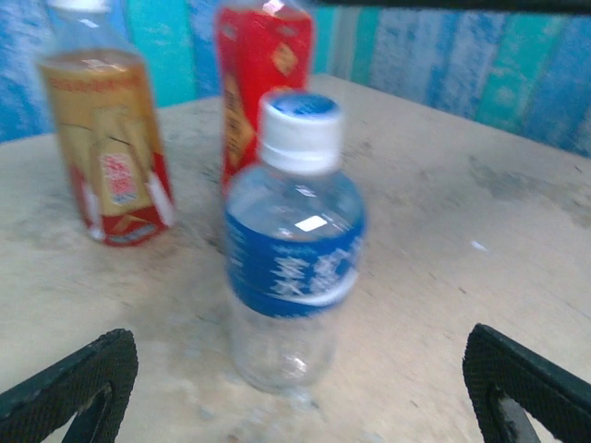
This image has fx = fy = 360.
If this image loads line by line from the bottom up, which of the red bottle at column 265, row 37 or the white cap at column 302, row 122 appears on screen first?
Answer: The white cap
If the red bottle at column 265, row 37 were pushed directly away from the amber plastic tea bottle at column 95, row 77, would it move to the left or right in the image?
Answer: Right
Which word wrongly describes where the amber plastic tea bottle at column 95, row 77 is relative to the white cap at column 302, row 122, left or right?
Answer: Right
Someone says the white cap at column 302, row 122 is farther from the camera than the red bottle at column 265, row 37. Are they right?
Answer: No
